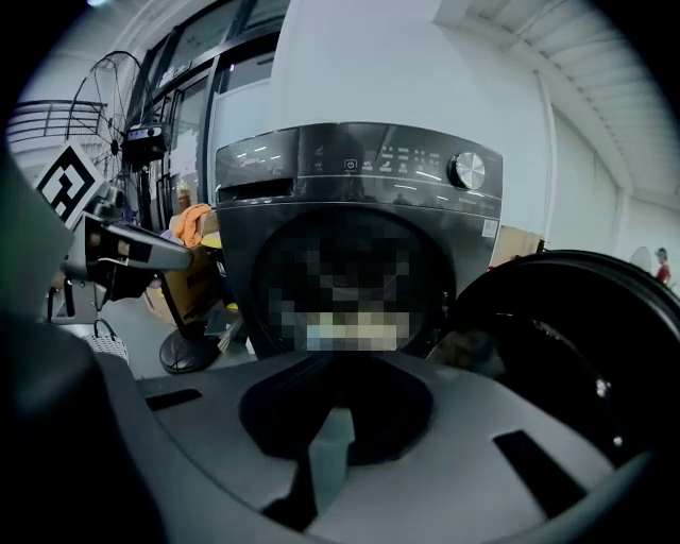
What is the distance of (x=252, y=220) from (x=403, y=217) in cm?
26.7

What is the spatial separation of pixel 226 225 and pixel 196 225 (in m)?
1.024

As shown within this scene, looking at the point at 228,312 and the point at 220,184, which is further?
the point at 228,312

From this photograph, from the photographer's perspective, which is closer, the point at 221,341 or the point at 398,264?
the point at 398,264

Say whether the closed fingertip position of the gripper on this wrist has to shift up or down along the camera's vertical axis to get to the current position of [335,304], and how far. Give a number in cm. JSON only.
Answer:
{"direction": "down", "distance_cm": 3.3}

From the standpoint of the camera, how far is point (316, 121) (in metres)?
0.778

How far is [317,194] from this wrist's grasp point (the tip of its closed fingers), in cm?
21.7

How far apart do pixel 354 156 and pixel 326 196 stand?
7.4cm

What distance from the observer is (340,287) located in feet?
1.087

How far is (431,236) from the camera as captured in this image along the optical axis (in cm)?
25.1

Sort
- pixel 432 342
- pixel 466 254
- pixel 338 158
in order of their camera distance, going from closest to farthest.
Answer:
pixel 338 158 < pixel 466 254 < pixel 432 342

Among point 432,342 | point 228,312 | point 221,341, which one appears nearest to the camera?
point 432,342

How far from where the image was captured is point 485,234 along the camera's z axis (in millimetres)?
241

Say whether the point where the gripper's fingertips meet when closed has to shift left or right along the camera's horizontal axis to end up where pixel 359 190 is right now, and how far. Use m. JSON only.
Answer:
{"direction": "right", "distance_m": 0.033}

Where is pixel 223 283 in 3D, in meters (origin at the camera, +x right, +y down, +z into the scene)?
(-0.770, 0.112, 0.897)

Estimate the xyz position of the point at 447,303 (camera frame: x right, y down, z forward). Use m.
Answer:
(0.224, 0.080, 0.303)

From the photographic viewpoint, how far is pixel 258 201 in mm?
257

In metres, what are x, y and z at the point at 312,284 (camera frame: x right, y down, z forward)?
(-0.062, 0.038, 0.330)

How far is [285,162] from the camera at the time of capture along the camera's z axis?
22.9 centimetres

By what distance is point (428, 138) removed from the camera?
198 millimetres

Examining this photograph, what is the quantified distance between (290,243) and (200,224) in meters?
1.130

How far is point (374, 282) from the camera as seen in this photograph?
320mm

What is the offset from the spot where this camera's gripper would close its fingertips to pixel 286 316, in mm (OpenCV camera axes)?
(-130, 69, 261)

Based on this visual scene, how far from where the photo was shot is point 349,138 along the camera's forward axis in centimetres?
20.8

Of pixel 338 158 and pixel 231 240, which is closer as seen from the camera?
pixel 338 158

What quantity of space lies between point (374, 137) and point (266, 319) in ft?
1.442

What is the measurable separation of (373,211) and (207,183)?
74.20 inches
